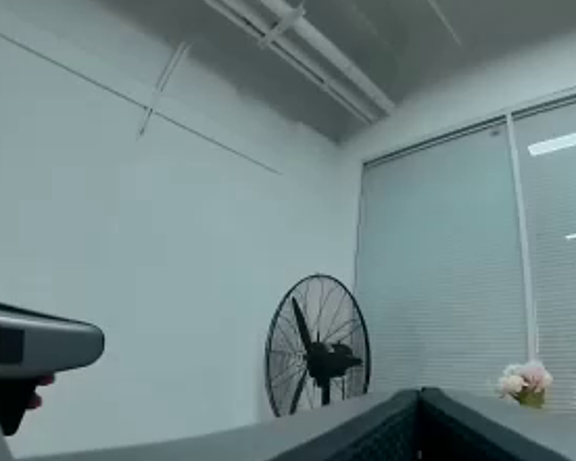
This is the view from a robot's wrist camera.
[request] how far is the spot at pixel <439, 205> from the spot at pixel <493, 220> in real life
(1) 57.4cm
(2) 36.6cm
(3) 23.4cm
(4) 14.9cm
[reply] 2
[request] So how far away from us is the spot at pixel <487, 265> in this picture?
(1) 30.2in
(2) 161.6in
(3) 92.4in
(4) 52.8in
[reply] 4
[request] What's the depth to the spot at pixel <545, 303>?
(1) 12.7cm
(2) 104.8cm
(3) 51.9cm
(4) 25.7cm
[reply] 2
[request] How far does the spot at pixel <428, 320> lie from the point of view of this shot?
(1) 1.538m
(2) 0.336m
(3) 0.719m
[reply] 1
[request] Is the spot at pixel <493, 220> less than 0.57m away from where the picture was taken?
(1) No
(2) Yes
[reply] 1
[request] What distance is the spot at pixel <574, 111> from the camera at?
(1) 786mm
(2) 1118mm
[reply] 2
